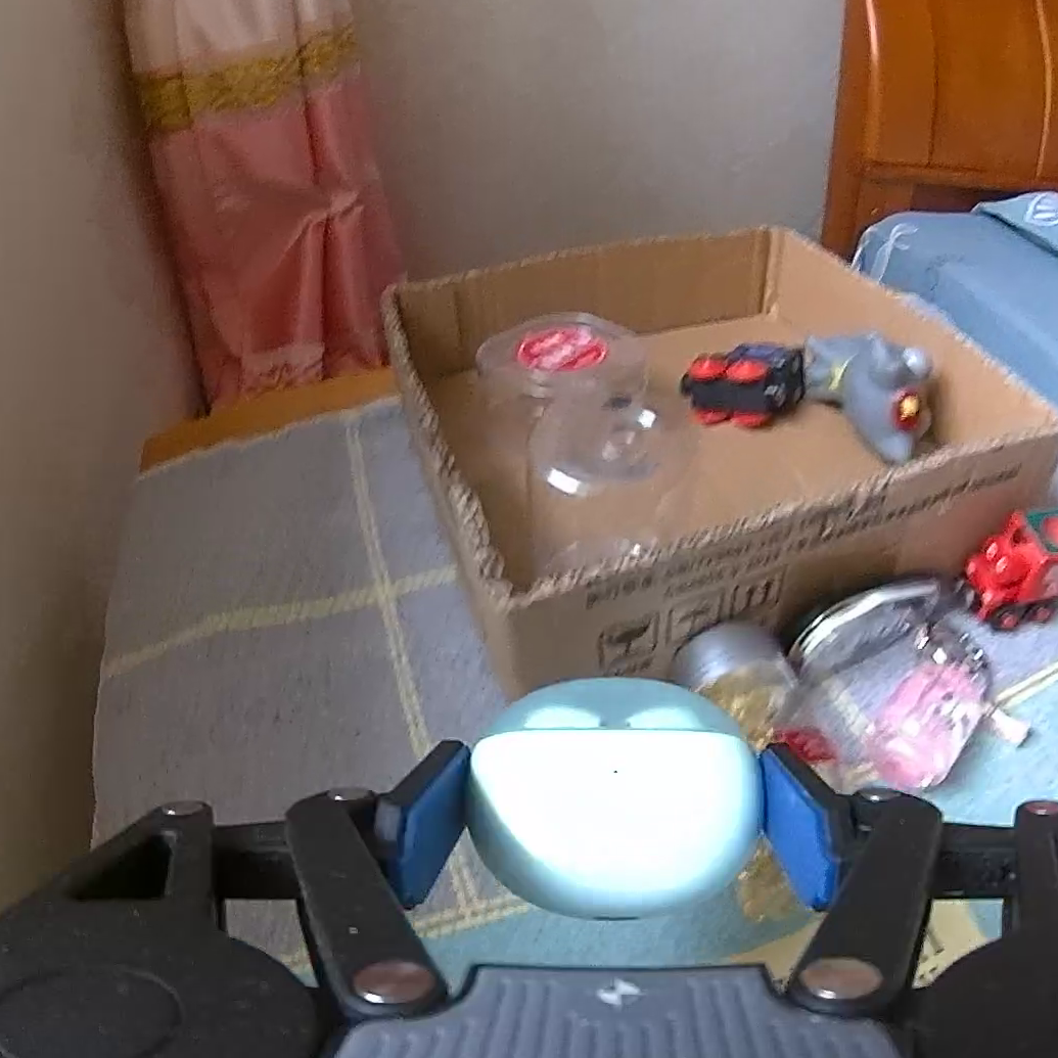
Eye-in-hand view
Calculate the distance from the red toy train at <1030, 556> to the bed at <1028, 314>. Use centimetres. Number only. 67.5
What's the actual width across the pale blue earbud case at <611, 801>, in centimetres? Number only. 5.3
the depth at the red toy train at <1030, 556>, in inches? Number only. 10.8
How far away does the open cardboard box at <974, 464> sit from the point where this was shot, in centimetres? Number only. 26.2
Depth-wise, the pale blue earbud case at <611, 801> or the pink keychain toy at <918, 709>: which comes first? pale blue earbud case
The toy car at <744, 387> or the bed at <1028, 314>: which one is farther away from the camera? bed
